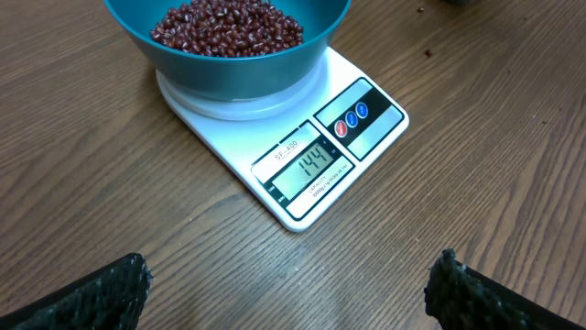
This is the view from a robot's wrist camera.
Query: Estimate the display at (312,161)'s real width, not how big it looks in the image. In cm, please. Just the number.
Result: 2.1
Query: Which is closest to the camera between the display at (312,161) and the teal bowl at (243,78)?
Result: teal bowl
